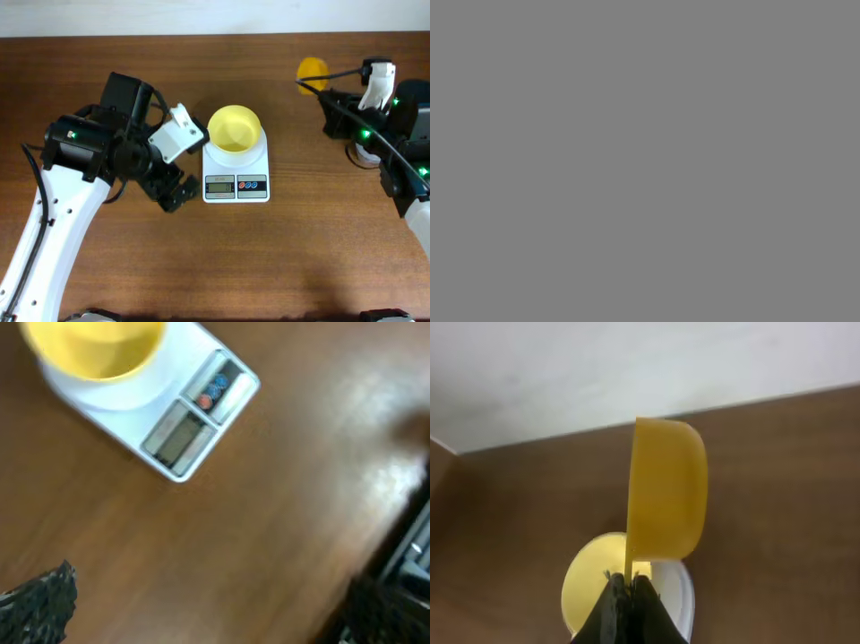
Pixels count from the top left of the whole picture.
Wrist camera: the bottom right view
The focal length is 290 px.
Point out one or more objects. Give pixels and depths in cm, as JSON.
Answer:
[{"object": "smooth orange-yellow plastic scoop", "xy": [668, 501], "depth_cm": 10.0}]

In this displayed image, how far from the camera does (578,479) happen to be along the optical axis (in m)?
0.579

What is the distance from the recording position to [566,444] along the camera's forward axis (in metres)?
0.670

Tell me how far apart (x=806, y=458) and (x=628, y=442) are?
309mm

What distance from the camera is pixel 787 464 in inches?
15.51

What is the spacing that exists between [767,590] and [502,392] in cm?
61.9

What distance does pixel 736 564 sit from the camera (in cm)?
35.3

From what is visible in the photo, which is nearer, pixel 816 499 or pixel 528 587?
pixel 816 499

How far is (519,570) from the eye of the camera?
51.8cm

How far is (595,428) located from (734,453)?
330 mm

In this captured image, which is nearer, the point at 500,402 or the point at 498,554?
the point at 498,554

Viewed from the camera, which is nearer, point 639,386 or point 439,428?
point 639,386

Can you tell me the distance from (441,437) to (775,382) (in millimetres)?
937

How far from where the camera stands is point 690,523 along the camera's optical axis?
0.101 m

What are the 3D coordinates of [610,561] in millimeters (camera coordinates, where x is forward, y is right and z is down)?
(373, -45, 101)

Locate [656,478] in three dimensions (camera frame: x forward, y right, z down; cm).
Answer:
(10.0, 0.4, -0.1)

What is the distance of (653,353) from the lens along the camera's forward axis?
0.446m

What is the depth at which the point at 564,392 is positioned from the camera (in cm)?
57.0
